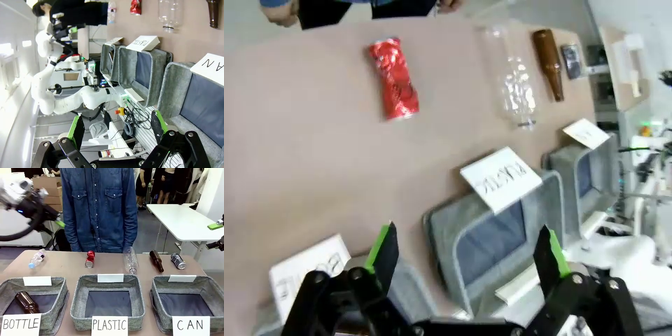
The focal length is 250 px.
Operator: What distance is the dented red can at (393, 79) from the camera at? Use centimetres. Leave out the unit.
Robot: 35.6
Operator: The spot at pixel (314, 91) or the spot at pixel (625, 296), which one's closer?
Robot: spot at pixel (625, 296)
Operator: what is distance of the spot at pixel (250, 206) to the camera
Use centimetres. Leave out the unit.
Robot: 28.9
Operator: how far is it the spot at pixel (476, 117) to the dented red can at (393, 79)
Use centimetres. Leave out the unit.
Robot: 19.7
Operator: What's the camera's distance to the spot at pixel (403, 81)? Use centimetres. Leave out the unit.
Robot: 36.4
Operator: I'm trying to tell which is farther from the camera, the spot at pixel (630, 30) or the spot at pixel (578, 138).
Robot: spot at pixel (630, 30)
Operator: please estimate depth for the spot at pixel (476, 117)
Use centimetres. Leave out the unit.
Robot: 49.4
